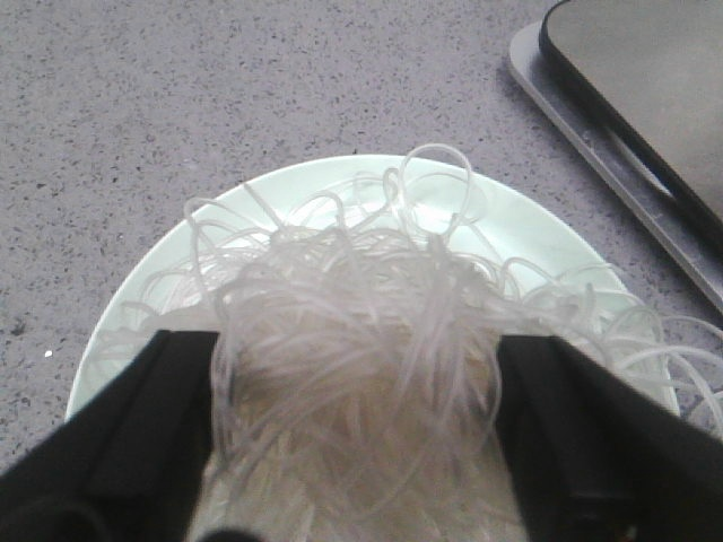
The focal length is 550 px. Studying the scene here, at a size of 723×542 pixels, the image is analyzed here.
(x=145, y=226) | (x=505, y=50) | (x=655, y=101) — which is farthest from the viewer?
(x=505, y=50)

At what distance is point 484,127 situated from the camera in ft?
0.802

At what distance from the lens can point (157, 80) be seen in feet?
0.871

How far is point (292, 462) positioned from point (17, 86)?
0.251 metres

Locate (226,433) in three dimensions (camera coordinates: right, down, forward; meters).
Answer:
(-0.025, 0.034, 0.102)

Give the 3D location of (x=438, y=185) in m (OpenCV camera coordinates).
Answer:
(0.029, -0.023, 0.209)

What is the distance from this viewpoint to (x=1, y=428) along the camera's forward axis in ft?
0.616

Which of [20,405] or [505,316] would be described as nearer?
[505,316]

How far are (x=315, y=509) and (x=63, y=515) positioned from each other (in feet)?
0.165

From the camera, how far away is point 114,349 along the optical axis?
182mm

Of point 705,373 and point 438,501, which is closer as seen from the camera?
point 438,501

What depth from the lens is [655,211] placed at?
19.6 cm

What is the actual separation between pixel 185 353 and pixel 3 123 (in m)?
0.217

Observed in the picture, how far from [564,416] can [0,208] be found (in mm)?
236

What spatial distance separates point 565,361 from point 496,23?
22.4 cm

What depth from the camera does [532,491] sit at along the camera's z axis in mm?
86

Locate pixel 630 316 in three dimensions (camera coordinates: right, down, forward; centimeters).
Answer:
(8.5, 2.2, 17.6)

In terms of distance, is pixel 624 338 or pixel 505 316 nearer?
pixel 505 316

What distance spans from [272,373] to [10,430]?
13.5cm

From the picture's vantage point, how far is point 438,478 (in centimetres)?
10.3

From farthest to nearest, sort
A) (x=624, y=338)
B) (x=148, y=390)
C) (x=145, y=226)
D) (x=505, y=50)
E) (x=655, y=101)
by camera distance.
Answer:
1. (x=505, y=50)
2. (x=145, y=226)
3. (x=655, y=101)
4. (x=624, y=338)
5. (x=148, y=390)

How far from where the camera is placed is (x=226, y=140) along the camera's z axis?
24.6cm

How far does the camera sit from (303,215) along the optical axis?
0.212 metres
